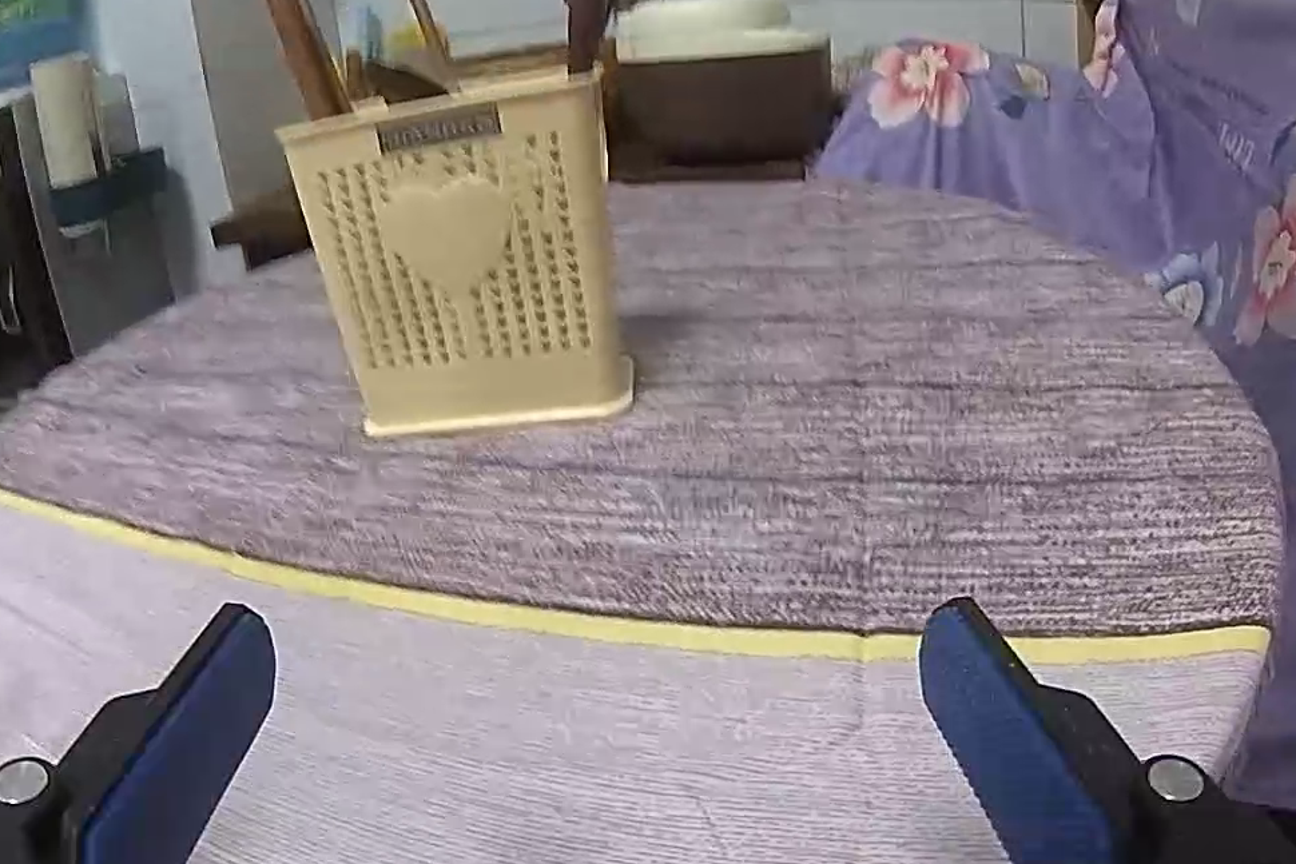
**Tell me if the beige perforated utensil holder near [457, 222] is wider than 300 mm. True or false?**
False

